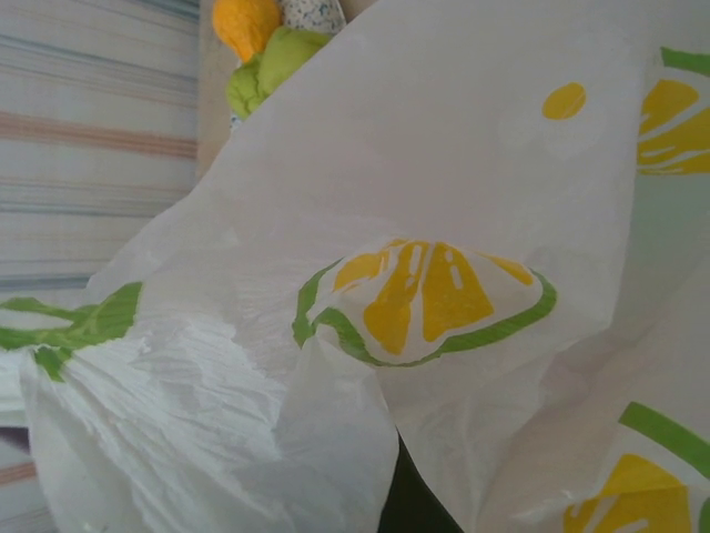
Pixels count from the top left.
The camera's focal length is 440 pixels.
The range from the camera to the point at (78, 89) is 65.1 cm.
distance from the point at (78, 89) to the point at (179, 54) is roughly 16.8 cm
From the viewpoint of this photo, the point at (179, 54) is 72.6 cm away.
The distance from the camera to the point at (514, 126) is 22.3 cm.
In camera coordinates, the point at (443, 150) has a depth of 23.1 cm.
The point at (19, 98) lies at roughly 61.1 cm from the camera.
